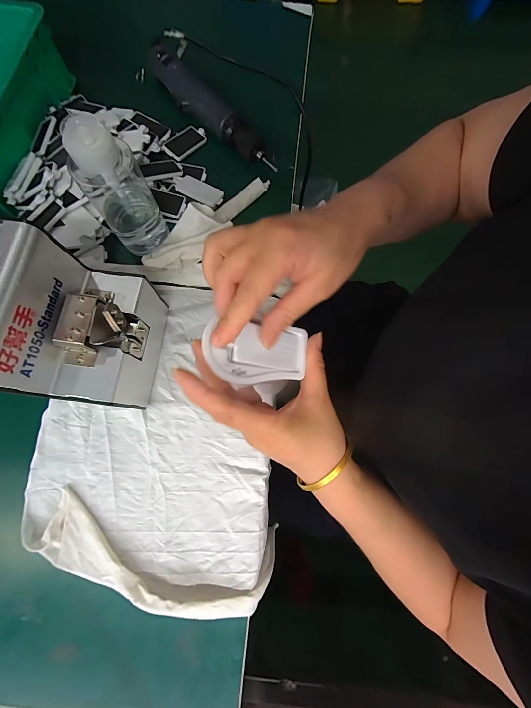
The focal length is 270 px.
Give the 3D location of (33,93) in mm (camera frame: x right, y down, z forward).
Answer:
(-314, -352, 370)

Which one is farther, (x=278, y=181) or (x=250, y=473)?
(x=278, y=181)

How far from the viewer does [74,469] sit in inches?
11.64

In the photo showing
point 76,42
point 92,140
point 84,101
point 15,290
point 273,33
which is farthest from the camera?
point 273,33

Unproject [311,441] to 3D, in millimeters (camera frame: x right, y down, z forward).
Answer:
(36, 68, 214)

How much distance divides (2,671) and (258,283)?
18.62 inches

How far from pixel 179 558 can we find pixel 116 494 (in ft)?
0.30

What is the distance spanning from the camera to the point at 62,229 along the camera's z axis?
1.124 feet

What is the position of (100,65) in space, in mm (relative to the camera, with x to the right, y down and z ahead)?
(-267, -466, 442)

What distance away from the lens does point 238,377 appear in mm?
219

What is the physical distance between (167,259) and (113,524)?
299mm

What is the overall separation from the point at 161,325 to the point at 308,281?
210 millimetres

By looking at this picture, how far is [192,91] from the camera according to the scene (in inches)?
15.24

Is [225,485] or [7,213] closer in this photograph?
[225,485]

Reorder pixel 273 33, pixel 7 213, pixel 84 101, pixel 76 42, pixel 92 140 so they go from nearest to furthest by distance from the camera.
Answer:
pixel 92 140 → pixel 7 213 → pixel 84 101 → pixel 76 42 → pixel 273 33

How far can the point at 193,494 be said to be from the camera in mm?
293

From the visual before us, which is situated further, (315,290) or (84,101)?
(84,101)

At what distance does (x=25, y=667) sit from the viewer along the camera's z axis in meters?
0.29

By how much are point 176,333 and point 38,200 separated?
232 mm

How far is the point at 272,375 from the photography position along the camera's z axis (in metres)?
0.23

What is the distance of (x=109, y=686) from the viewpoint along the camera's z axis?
0.930 feet

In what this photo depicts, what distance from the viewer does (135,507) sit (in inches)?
11.40

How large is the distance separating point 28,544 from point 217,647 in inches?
10.74
